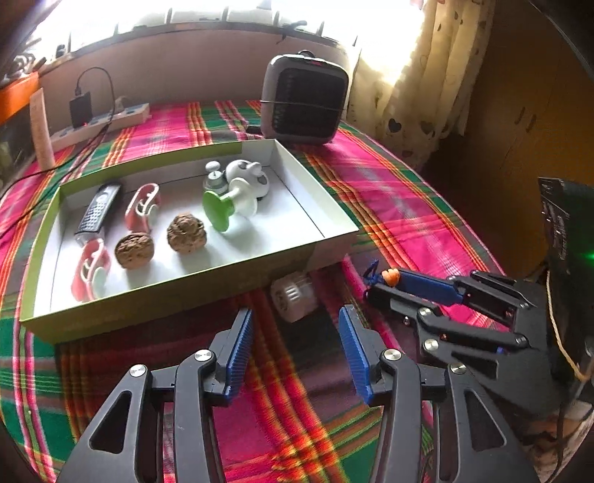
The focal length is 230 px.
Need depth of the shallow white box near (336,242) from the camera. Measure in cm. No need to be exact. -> The shallow white box near (336,242) sits about 15 cm away.
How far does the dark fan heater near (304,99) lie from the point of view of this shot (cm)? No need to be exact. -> 25 cm or so.
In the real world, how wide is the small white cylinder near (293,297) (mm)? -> Approximately 25 mm.
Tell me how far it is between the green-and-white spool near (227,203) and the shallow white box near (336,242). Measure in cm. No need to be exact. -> Somewhere around 8 cm.
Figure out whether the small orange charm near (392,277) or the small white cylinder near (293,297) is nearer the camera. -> The small white cylinder is closest.
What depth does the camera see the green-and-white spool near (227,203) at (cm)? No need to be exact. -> The green-and-white spool near (227,203) sits about 16 cm away.
